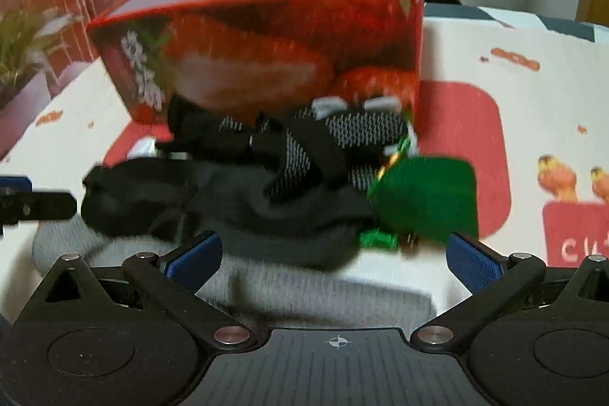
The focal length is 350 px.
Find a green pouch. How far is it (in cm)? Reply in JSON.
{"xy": [425, 204], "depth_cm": 17.6}
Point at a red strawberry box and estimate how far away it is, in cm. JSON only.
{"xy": [277, 46], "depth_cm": 22.8}
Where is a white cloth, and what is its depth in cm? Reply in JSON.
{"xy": [582, 116], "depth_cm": 26.6}
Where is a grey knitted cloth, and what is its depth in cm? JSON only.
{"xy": [314, 296], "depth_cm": 15.6}
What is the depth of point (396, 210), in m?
0.184
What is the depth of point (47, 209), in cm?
14.9
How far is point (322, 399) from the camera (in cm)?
4.5
